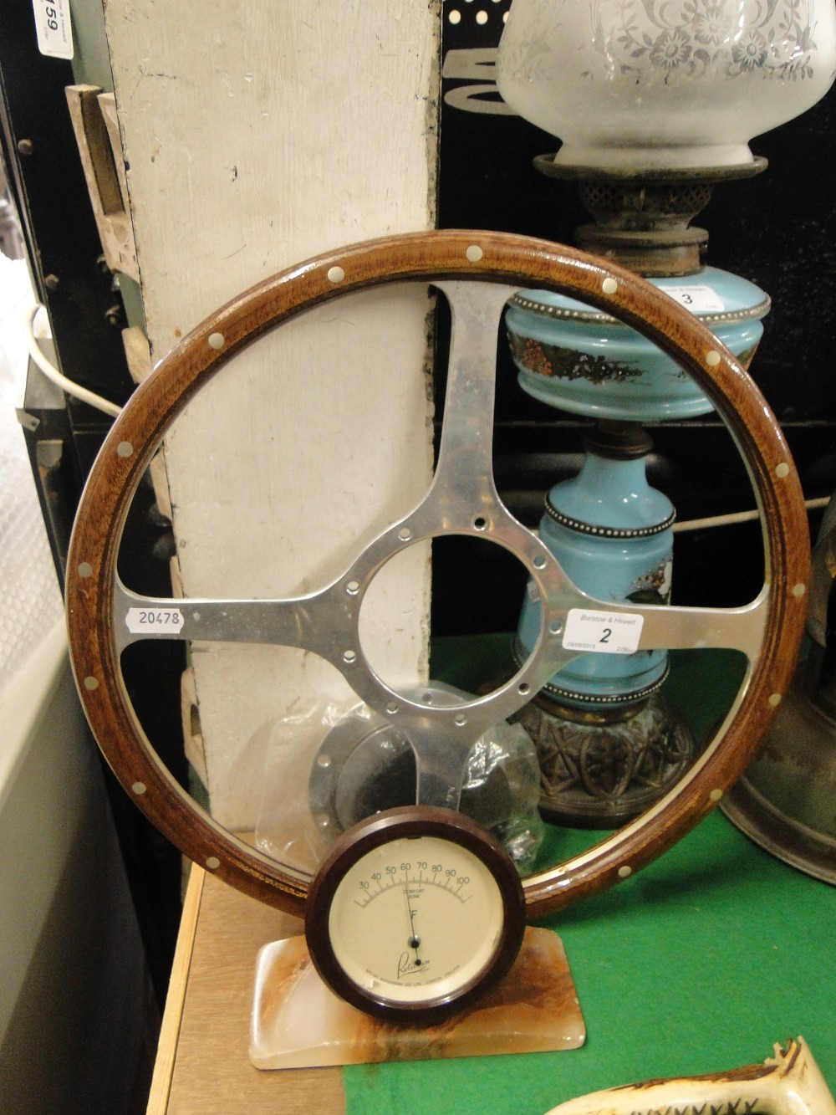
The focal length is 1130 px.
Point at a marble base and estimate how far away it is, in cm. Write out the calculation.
Location: (370, 1040)
Opposite edges: (253, 1020), (578, 1007)
Size in the image = √((578 - 253)² + (1020 - 1007)²) = 325 px
Physical size ≈ 17.0 cm
Depth = focal length · physical size / size in the image = 1130 · 17.0 / 325 = 59.1 cm
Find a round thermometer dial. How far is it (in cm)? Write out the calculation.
Location: (415, 913)
Opposite edges: (321, 974), (508, 857)
Size in the image = √((508 - 321)² + (974 - 857)²) = 221 px
Physical size ≈ 11.0 cm
Depth = focal length · physical size / size in the image = 1130 · 11.0 / 221 = 56.2 cm
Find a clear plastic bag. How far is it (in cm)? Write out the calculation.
Location: (380, 777)
Opposite edges: (264, 779), (538, 782)
Size in the image = √((538 - 264)² + (782 - 779)²) = 274 px
Physical size ≈ 16.0 cm
Depth = focal length · physical size / size in the image = 1130 · 16.0 / 274 = 66.0 cm
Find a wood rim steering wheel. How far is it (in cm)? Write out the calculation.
Location: (440, 509)
Opposite edges: (66, 593), (802, 498)
Size in the image = √((802 - 66)² + (593 - 498)²) = 742 px
Physical size ≈ 35.7 cm
Depth = focal length · physical size / size in the image = 1130 · 35.7 / 742 = 54.4 cm
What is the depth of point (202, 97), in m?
0.53
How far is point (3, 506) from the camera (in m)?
0.79
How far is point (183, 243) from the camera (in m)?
0.55
